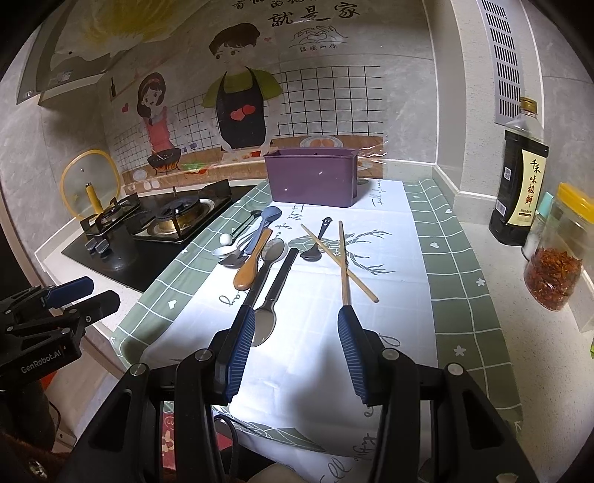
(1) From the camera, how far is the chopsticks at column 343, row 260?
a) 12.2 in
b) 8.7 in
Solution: a
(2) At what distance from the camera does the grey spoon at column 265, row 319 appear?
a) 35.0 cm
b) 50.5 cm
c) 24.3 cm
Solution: c
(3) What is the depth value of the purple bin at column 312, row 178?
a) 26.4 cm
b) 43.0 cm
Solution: b
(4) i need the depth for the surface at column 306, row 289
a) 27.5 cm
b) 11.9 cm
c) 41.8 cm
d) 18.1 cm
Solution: a
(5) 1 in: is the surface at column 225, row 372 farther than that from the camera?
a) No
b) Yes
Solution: b
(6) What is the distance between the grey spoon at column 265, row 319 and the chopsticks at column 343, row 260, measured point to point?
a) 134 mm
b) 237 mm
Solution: a
